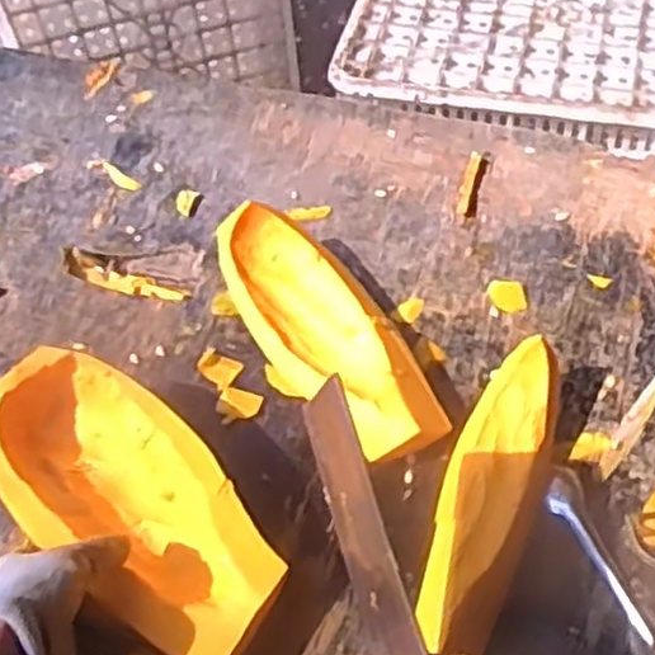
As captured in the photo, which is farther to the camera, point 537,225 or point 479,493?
point 537,225

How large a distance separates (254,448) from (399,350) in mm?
145

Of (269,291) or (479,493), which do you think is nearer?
(479,493)

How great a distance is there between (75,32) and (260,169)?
14.37 inches

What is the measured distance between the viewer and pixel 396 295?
80.8 cm

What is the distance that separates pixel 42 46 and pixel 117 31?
93mm

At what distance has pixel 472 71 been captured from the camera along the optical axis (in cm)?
101.4

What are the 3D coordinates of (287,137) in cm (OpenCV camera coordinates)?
(-4.3, -20.5, 95.5)

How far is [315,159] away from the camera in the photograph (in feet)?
3.054

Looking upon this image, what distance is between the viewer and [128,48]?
45.26 inches

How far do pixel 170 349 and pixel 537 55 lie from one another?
0.560 m

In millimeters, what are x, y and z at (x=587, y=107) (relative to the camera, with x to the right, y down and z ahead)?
(289, -245, 960)

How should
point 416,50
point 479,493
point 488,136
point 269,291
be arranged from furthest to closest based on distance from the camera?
point 416,50 → point 488,136 → point 269,291 → point 479,493

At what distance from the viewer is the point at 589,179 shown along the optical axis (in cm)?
86.9

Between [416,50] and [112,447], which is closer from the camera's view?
[112,447]

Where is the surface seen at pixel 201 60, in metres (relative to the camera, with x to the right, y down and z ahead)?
(-0.168, -0.358, 1.193)

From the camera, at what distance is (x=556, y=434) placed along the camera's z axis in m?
0.686

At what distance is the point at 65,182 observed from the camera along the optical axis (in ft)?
3.103

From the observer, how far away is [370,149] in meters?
0.928

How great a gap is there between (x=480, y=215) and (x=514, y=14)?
0.358 m

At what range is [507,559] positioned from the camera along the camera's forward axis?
0.629 meters

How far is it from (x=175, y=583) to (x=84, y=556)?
8.7 centimetres

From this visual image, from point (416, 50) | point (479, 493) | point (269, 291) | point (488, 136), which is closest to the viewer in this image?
point (479, 493)
